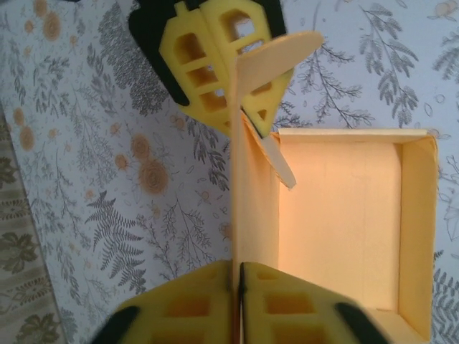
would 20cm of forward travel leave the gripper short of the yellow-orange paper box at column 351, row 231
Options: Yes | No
No
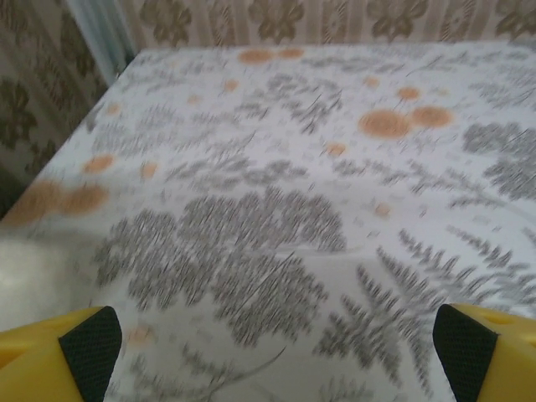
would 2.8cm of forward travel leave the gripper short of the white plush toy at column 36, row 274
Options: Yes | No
Yes
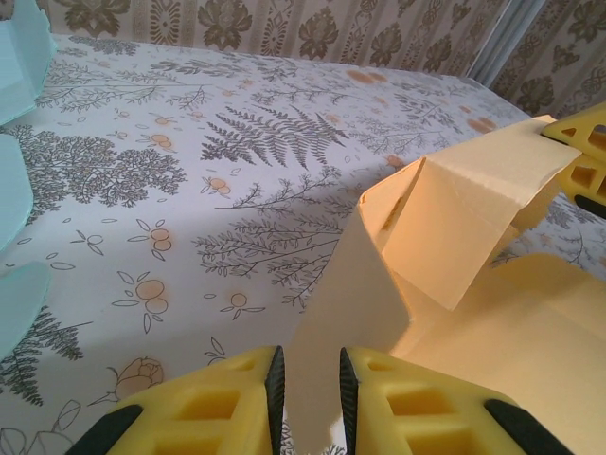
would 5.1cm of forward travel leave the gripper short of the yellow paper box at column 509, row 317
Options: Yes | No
Yes
